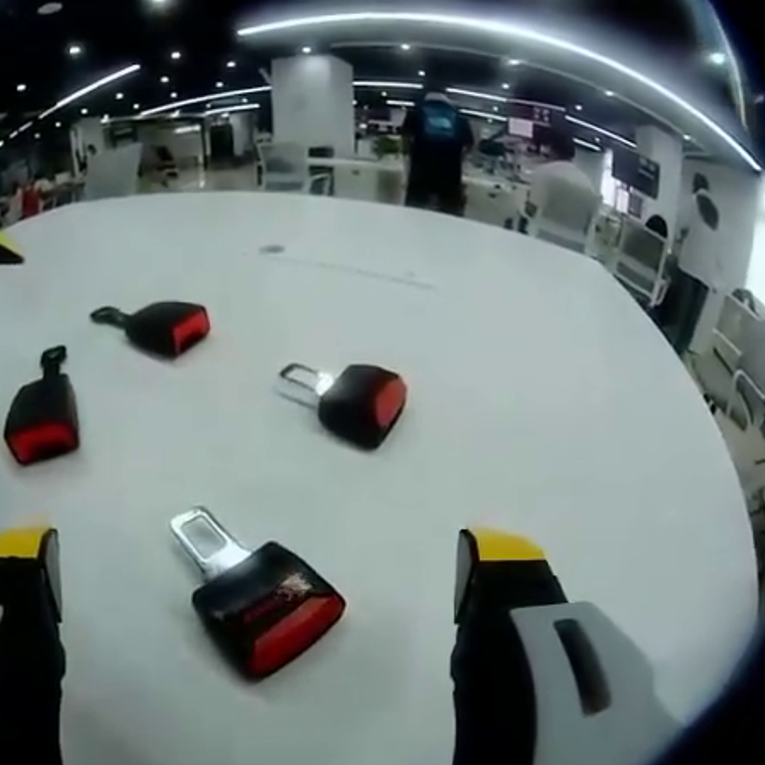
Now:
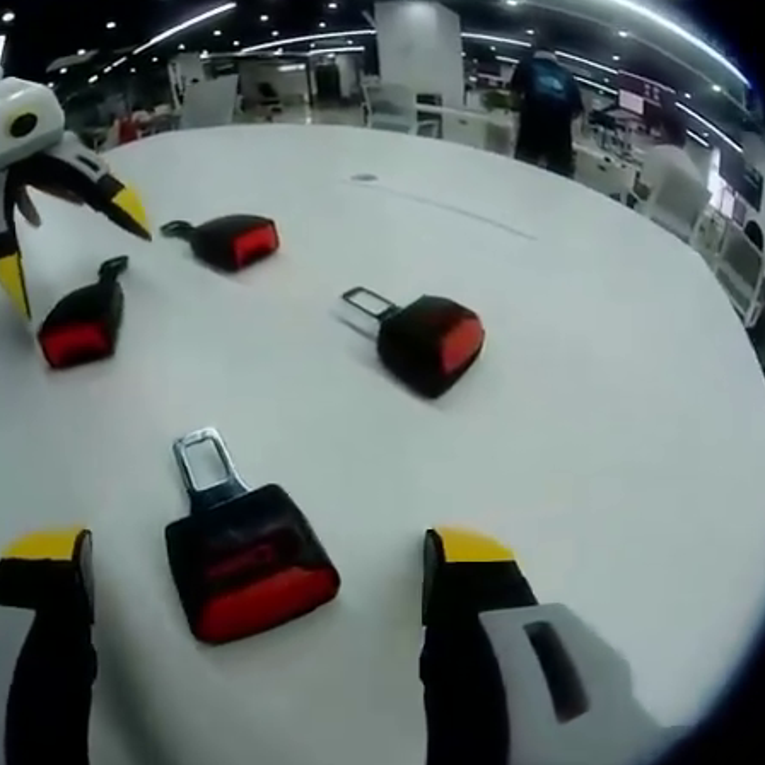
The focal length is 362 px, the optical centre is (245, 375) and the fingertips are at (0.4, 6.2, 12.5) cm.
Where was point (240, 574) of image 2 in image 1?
[270, 614]
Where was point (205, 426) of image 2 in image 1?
[194, 506]
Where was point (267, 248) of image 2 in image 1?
[200, 332]
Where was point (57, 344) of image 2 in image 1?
[23, 442]
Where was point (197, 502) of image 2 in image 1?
[208, 571]
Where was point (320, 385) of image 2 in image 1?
[276, 454]
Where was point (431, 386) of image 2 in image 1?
[369, 441]
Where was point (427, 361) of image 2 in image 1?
[364, 420]
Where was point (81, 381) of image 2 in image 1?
[52, 476]
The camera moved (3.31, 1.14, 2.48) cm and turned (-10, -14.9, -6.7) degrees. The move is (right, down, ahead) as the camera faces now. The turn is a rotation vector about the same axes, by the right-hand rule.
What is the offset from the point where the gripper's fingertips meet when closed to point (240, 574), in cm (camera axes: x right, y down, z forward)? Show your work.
Same point in image 1: (270, 614)
Lens distortion: noticeable, but triangulation still works here
Corrected for the turn = (270, 614) rotated by (10, 14.9, 6.7) degrees = (338, 546)
Parallax in x = 338 − 240 = 98 px
Pixels from centre = 338 − 245 = 93 px
Depth = (focal length × move right − pixels from centre × move ahead) / parallax = (362 × 3.31 − 93 × 2.48) / 98 = (1198.22 − 230.64) / 98 = 967.58 / 98 = 9.9 cm
Right of the camera ≈ -0.2 cm
Down from the camera ≈ 6.1 cm
Offset = (right, down, depth) − fingertips = (-0.2, 6.1, 9.9) − (0.4, 6.2, 12.5) = (-0.6, -0.1, -2.6) cm
If I closed now, would that point be between the fingertips? maybe
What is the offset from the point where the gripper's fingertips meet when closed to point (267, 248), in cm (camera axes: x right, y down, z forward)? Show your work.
Same point in image 1: (200, 332)
Lens distortion: small
Corrected for the turn = (200, 332) rotated by (10, 14.9, 6.7) degrees = (304, 266)
Parallax in x = 304 − 267 = 37 px
Pixels from centre = 304 − 245 = 59 px
Depth = (focal length × move right − pixels from centre × move ahead) / parallax = (362 × 3.31 − 59 × 2.48) / 37 = (1198.22 − 146.32) / 37 = 1051.9 / 37 = 28.4 cm
Right of the camera ≈ 1.8 cm
Down from the camera ≈ -10.5 cm
Offset = (right, down, depth) − fingertips = (1.8, -10.5, 28.4) − (0.4, 6.2, 12.5) = (1.4, -16.7, 15.9) cm
If I closed now, would that point be between the fingertips? no
